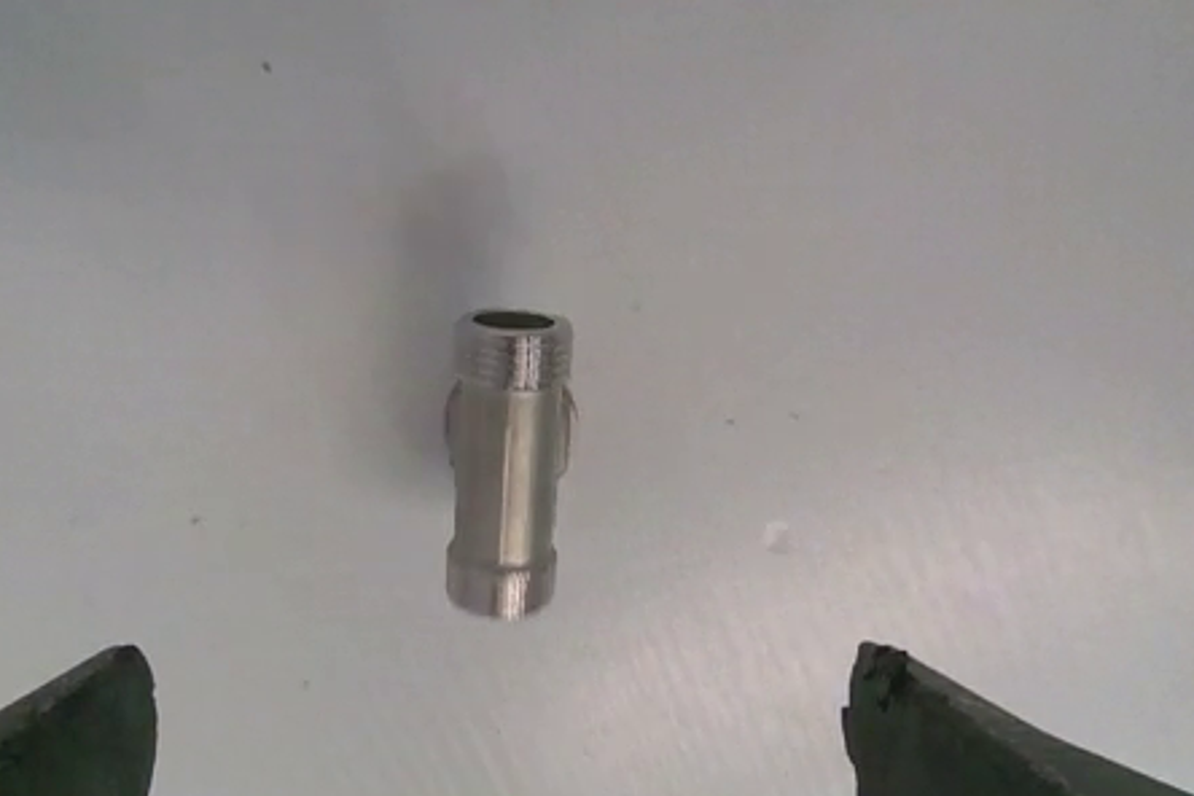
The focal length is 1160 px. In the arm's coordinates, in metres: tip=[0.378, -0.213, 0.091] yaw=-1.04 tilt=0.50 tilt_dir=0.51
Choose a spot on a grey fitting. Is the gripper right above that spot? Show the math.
Grey fitting: pixel (512, 410)
Spot straight below the gripper: (502, 502)
Error right in the picture: about 0.002 m
Error up in the picture: about 0.017 m
Picture right, in the arm's axes = (cos(yaw), sin(yaw)) = (cos(-1.04), sin(-1.04)) = (0.506, -0.862)
Picture up, in the arm's axes = (-sin(yaw), cos(yaw)) = (0.862, 0.506)
Move = error right * picture right + error up * picture up = 0.002 * (0.506, -0.862) + 0.017 * (0.862, 0.506) = (0.016, 0.007) m
Goal = tip + move = (0.378, -0.213) + (0.016, 0.007) = (0.394, -0.206) m
Distance to move = sqrt(0.016^2 + 0.007^2) = 0.017 m
Lined up (within 0.02 m)? 0.017 < 0.02, so yes
